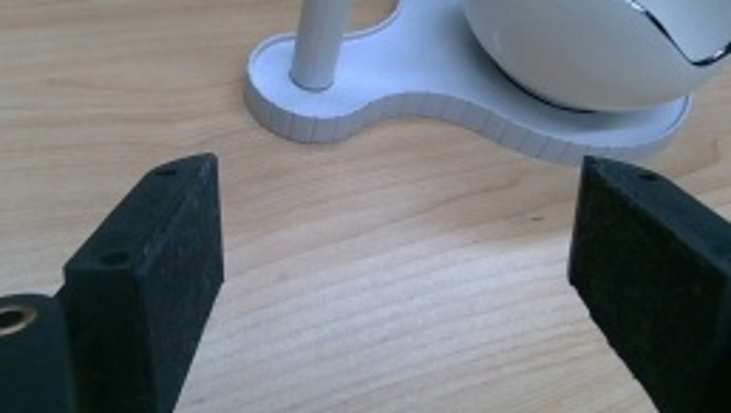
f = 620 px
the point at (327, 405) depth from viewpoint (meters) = 0.204
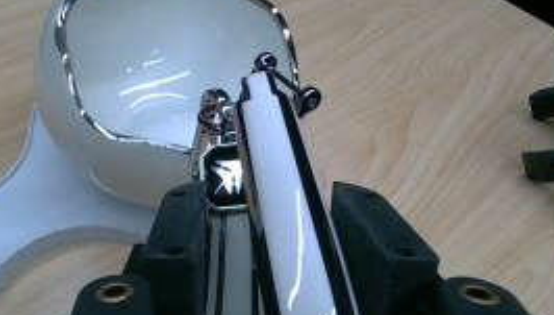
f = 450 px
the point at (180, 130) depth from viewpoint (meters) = 0.264
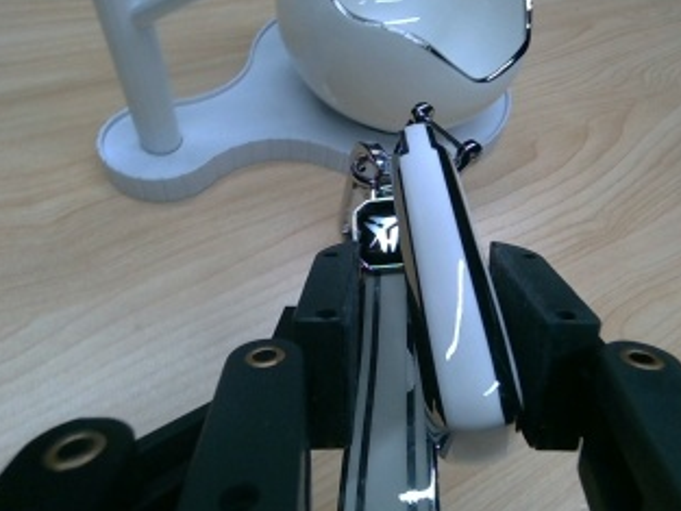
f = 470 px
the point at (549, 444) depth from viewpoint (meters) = 0.076
